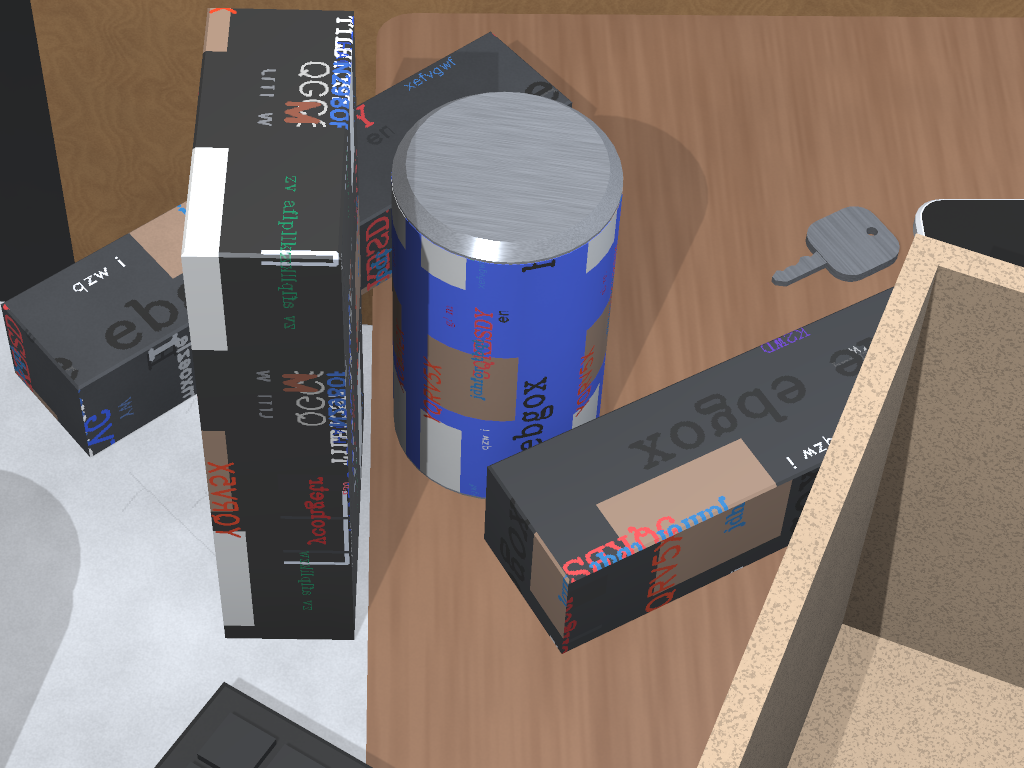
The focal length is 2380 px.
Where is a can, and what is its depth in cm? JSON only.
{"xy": [499, 280], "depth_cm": 66.4}
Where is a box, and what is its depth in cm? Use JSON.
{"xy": [675, 481], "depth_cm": 71.0}
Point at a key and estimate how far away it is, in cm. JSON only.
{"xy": [844, 248], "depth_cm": 81.7}
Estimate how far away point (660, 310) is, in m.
0.802
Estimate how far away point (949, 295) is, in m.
0.599
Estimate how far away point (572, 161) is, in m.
0.676
